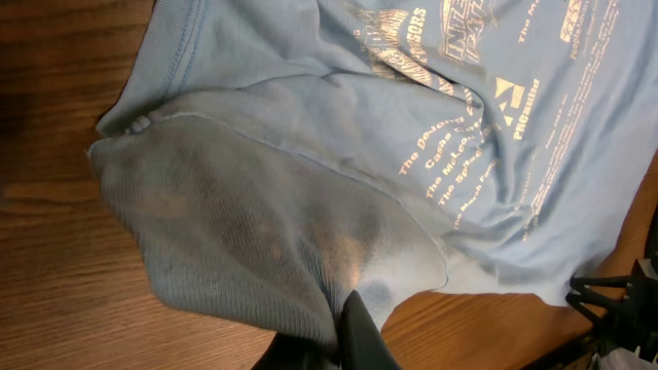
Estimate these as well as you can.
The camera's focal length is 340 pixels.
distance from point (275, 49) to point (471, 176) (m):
0.205
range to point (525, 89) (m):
0.300
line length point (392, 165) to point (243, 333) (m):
0.167
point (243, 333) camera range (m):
0.246
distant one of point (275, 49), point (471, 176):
point (471, 176)
